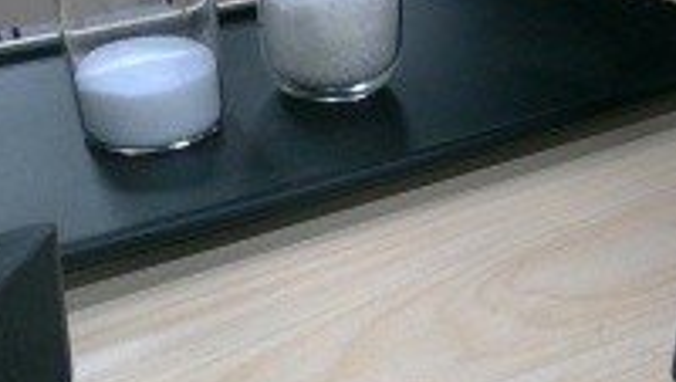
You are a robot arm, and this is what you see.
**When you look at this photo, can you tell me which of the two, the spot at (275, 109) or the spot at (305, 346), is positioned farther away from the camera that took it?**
the spot at (275, 109)

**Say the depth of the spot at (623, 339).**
194mm

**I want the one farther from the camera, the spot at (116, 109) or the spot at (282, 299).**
the spot at (116, 109)

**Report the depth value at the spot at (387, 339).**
195mm

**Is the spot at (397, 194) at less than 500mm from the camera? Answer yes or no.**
yes

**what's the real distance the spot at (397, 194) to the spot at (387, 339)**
76mm

